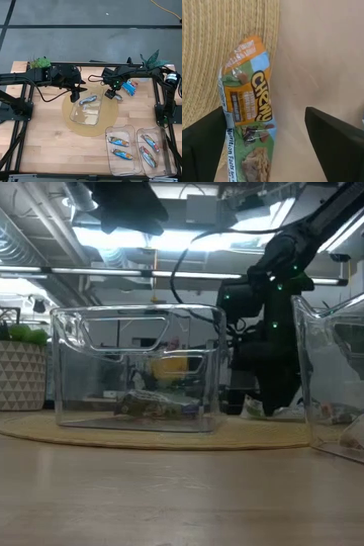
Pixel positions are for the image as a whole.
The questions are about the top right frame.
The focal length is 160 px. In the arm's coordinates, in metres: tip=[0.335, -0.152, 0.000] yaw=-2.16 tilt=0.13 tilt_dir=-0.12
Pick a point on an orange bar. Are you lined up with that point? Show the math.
Orange bar: at (250, 109)
Spot straight below the gripper: (266, 118)
Error right in the image ≈ -0.009 m
Error up in the image ≈ 0.012 m
Image right, in the arm's axes = (cos(yaw), sin(yaw)) = (cos(-2.16), sin(-2.16)) = (-0.556, -0.831)
Image up, in the arm's axes = (-sin(yaw), cos(yaw)) = (0.831, -0.556)
Move = error right × image right + error up × image up = -0.009 × (-0.556, -0.831) + 0.012 × (0.831, -0.556) = (0.015, 0.001) m
New position = tip + move = (0.335, -0.152) + (0.015, 0.001) = (0.350, -0.151) m
Distance to move = √(0.015² + 0.001²) = 0.015 m
Lined up (within 0.02 m)? 0.015 < 0.02, so yes
